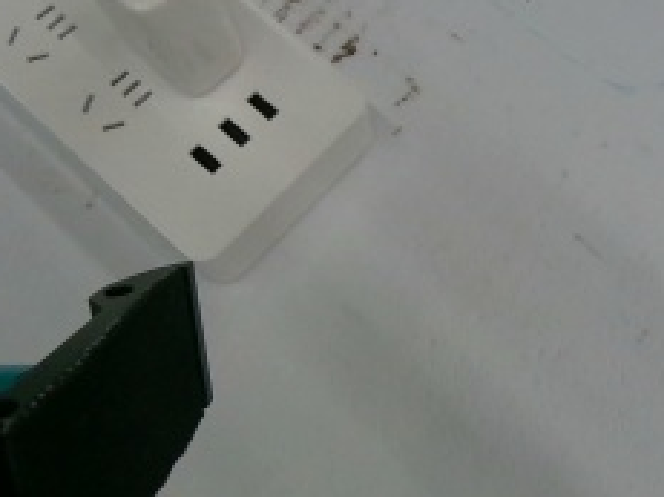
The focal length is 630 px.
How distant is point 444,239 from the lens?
9.44 inches

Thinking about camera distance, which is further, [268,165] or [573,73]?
[573,73]

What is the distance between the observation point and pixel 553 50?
10.19 inches

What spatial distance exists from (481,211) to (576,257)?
0.135 ft

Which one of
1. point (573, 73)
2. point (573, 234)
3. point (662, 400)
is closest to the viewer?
point (662, 400)

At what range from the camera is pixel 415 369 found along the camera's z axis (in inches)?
8.94

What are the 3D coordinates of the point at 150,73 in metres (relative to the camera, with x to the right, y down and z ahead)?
(-0.065, -0.064, 0.241)

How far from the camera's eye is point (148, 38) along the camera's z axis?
213mm

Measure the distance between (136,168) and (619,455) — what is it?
0.198 meters

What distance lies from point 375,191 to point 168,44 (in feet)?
0.294

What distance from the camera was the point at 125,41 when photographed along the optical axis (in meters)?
0.246

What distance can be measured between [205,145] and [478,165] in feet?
0.342

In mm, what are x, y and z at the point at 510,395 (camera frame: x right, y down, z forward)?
(65, 53, 220)

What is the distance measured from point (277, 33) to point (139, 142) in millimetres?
64

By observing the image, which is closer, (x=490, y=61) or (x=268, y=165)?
(x=268, y=165)

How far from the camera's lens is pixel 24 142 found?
0.271m

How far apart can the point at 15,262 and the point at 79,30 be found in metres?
0.091

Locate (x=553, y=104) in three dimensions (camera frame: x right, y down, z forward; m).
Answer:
(0.093, -0.061, 0.251)

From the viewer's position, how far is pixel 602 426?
213 millimetres

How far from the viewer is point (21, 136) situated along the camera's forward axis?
0.272 metres

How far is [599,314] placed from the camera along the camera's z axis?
0.224 m

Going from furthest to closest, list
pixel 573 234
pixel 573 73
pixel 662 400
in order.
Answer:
1. pixel 573 73
2. pixel 573 234
3. pixel 662 400

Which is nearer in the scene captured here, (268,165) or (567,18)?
(268,165)
